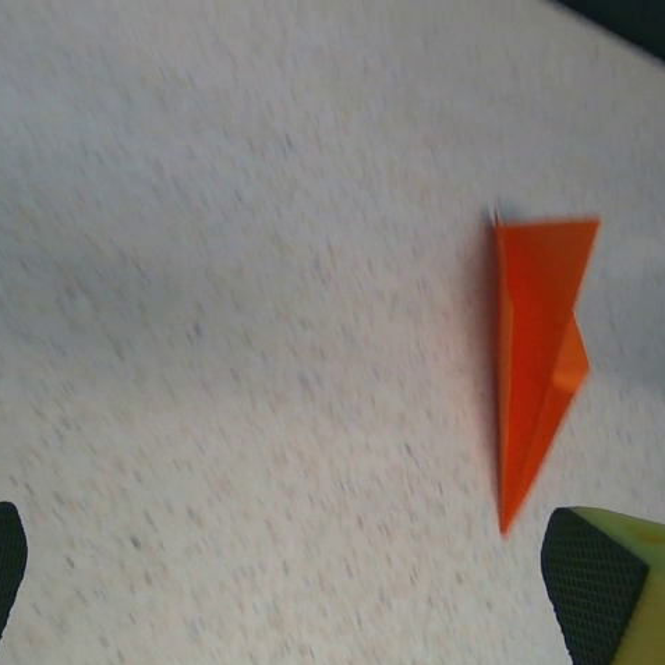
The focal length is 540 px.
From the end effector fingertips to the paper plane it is 29.1 centimetres.
